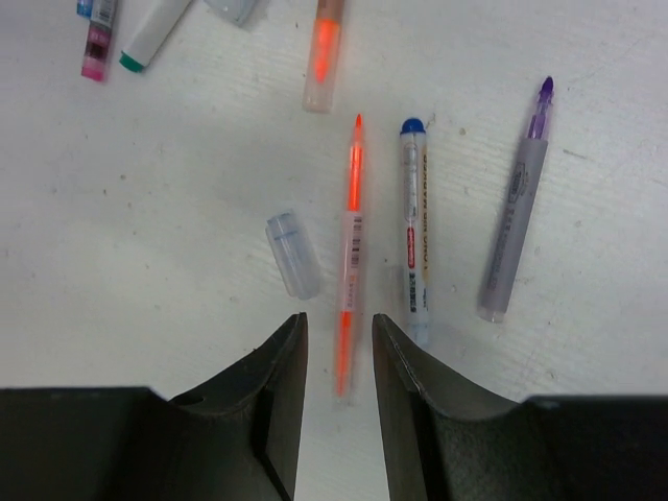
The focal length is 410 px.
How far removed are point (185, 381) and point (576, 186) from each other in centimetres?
22.6

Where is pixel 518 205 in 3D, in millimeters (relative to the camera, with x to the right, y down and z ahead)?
(75, -22, 173)

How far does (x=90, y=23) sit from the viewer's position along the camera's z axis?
215mm

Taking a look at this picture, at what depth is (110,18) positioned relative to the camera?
0.22 m

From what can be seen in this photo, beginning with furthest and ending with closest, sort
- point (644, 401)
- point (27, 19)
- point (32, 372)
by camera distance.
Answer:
1. point (32, 372)
2. point (27, 19)
3. point (644, 401)

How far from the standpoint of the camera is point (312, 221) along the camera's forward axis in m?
0.21

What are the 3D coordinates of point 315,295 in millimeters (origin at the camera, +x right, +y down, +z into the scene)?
(-14, 20, 210)

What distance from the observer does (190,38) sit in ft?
0.69

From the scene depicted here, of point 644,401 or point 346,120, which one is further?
point 346,120

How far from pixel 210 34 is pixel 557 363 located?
0.765ft

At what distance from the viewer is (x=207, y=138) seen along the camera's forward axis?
21.5 cm

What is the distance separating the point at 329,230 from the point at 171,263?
94 mm

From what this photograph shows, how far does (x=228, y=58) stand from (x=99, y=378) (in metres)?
0.20

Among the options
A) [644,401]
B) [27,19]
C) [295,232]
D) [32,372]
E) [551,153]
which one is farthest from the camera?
[32,372]

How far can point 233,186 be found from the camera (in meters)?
0.21

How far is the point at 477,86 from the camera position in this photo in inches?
7.12

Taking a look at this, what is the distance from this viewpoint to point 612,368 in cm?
18.1

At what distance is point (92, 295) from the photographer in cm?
24.6

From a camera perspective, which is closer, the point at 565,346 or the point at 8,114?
the point at 565,346

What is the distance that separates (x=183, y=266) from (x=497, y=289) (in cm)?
16.4

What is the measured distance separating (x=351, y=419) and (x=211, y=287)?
4.05 inches

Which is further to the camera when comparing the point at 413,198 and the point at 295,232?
the point at 295,232

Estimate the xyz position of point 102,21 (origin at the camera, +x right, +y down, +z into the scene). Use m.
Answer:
(-0.127, -0.125, 0.214)
